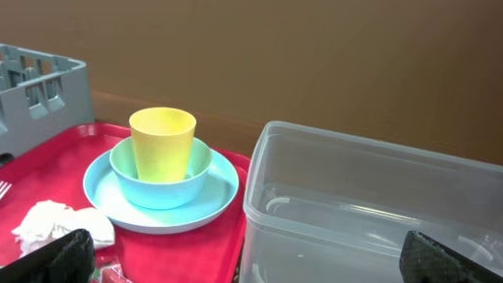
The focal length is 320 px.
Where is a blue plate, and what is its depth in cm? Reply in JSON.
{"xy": [179, 219], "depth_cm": 34.7}
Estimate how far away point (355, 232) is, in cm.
37.7
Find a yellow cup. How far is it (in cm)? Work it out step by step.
Position in the image: (162, 124)
Endpoints: (133, 144), (190, 144)
Size in the image = 190 - 133 = 57 px
Actual size ≈ 6.2 cm
Distance = focal length · actual size / size in the image = 320 · 6.2 / 57 = 34.8 cm
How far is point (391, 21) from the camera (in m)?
0.52
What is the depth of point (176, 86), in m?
0.64
